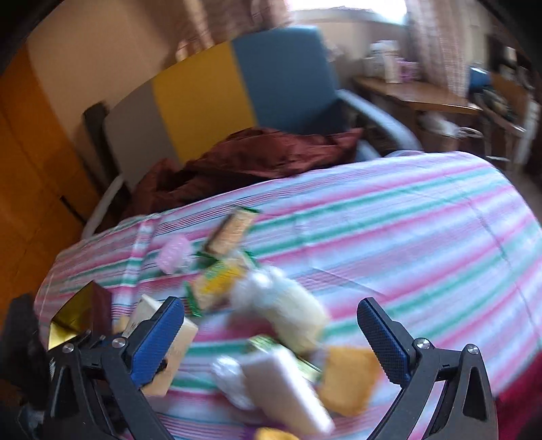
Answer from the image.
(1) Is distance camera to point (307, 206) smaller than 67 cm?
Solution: Yes.
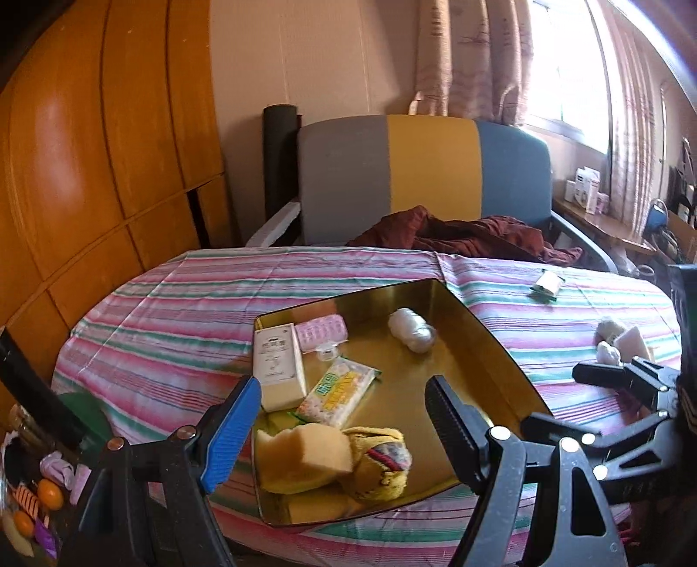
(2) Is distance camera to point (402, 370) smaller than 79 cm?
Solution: Yes.
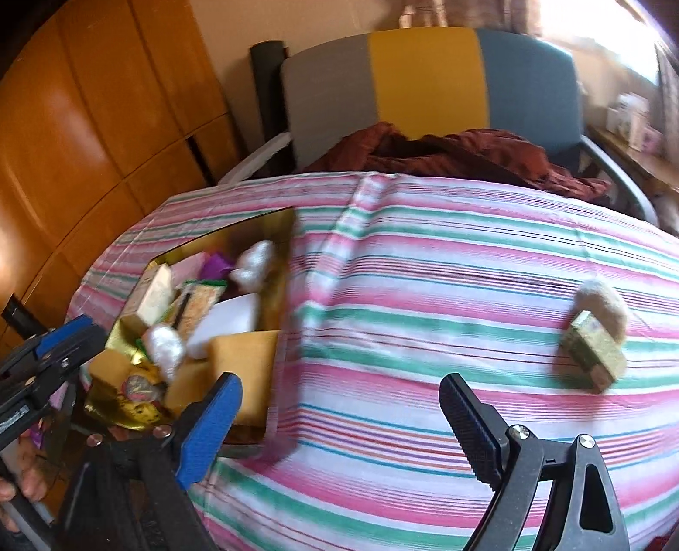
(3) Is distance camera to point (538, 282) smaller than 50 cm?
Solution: Yes.
